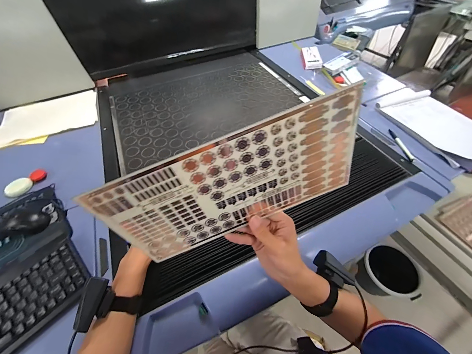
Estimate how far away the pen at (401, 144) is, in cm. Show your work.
Edge pixels: (389, 129), (413, 161)
Physical size across the view ≈ 12.1 cm
Size in pixels = √((413 − 389)² + (161 − 129)²) = 40 px
Focal length ≈ 200 px
Distance from the camera = focal length × physical size / size in pixels = 200 × 12.1 / 40 = 60.5 cm
